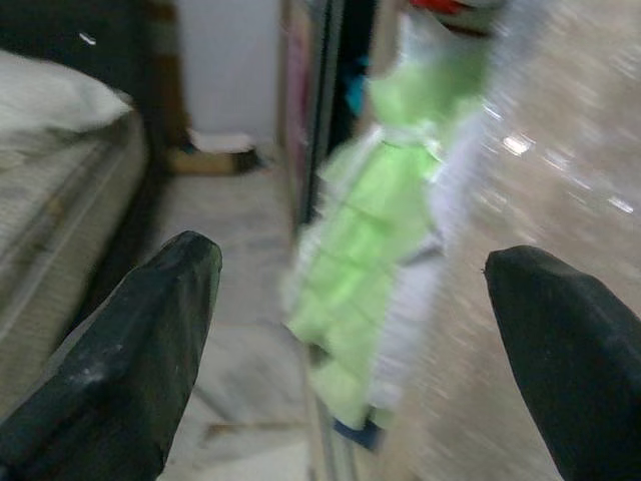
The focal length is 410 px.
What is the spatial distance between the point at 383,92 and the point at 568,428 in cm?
66.6

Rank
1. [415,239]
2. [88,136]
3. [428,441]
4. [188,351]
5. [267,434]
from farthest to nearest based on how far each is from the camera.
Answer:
[88,136] > [267,434] > [415,239] > [428,441] > [188,351]

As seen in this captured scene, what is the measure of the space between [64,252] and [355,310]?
1.908 feet

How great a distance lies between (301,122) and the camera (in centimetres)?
101.8

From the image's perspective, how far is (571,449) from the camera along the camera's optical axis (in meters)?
0.07

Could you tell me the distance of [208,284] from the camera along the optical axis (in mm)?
93

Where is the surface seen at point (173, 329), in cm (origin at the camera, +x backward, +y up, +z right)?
(-7.1, -1.6, -2.5)

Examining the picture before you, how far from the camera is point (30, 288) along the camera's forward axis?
0.68m

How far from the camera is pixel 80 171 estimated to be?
0.90m

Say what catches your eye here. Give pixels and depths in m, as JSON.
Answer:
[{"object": "light green dress", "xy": [375, 272], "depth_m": 0.599}]

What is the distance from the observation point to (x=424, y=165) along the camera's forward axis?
2.269 ft

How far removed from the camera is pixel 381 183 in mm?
708

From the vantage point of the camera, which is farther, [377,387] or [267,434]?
[267,434]

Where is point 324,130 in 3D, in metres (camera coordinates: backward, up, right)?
(-1.006, 0.257, 0.009)

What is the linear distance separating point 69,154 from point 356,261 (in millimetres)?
703

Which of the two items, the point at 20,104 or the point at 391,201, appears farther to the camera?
the point at 20,104

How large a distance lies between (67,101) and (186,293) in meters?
1.06

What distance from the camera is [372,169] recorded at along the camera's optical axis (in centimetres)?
72.6
